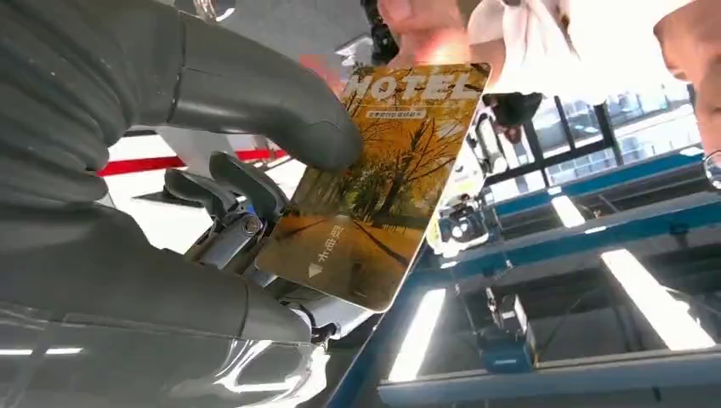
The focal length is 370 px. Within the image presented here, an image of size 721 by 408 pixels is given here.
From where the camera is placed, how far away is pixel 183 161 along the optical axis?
132.8 cm

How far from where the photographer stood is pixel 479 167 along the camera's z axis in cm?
190.2

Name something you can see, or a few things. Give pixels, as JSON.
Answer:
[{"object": "card", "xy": [383, 188]}]

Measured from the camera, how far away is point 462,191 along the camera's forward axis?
1.90 metres
